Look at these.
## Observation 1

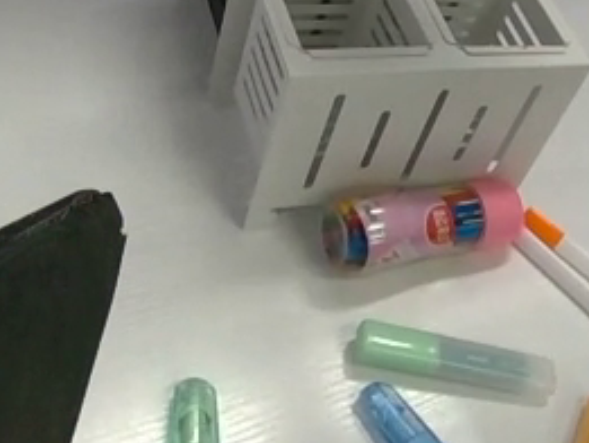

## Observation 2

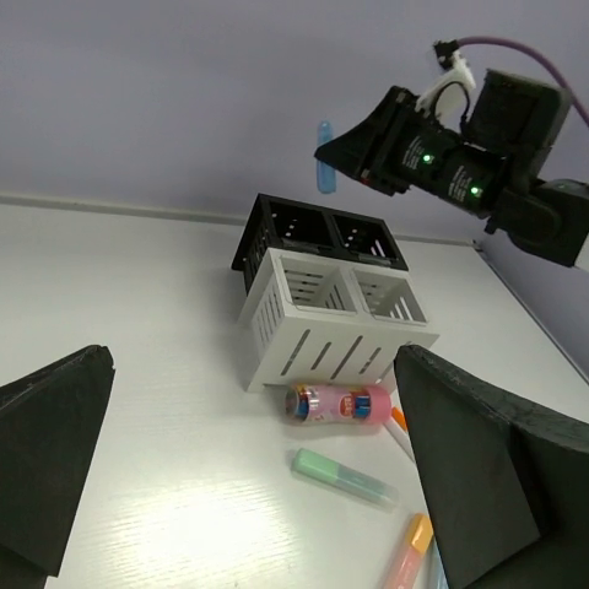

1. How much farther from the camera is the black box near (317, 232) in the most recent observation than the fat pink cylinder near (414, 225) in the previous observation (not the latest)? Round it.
0.13 meters
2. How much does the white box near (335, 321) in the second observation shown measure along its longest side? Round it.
0.22 meters
